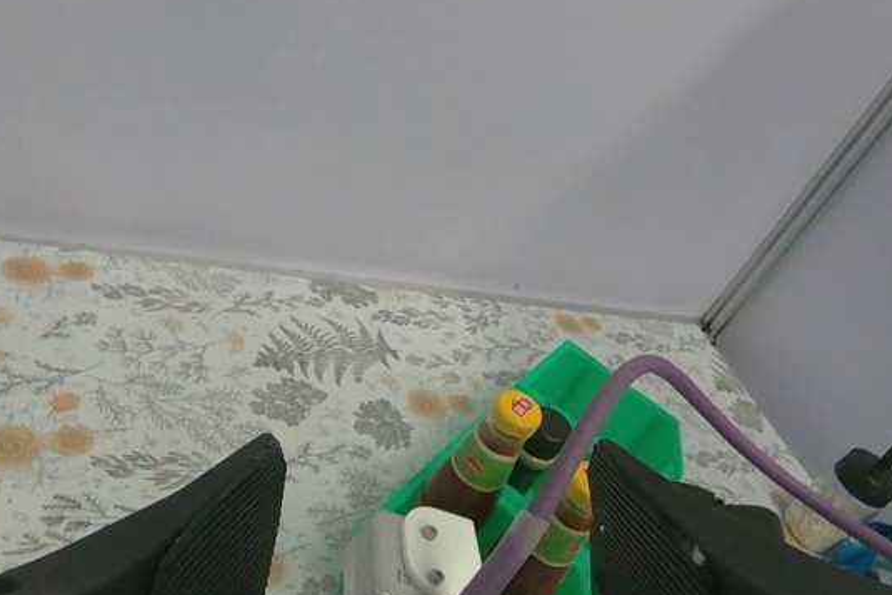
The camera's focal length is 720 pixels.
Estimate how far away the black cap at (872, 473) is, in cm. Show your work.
Physical span ~ 5.6 cm
Opposite edges: (870, 452), (876, 506)
Span in pixels = sqrt((876 - 870)**2 + (506 - 452)**2) = 54 px
Distance = focal length * physical span / span in pixels = 720 * 5.6 / 54 = 74.7 cm
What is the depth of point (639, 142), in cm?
82.6
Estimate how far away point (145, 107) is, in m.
0.636
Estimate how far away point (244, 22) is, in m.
0.609
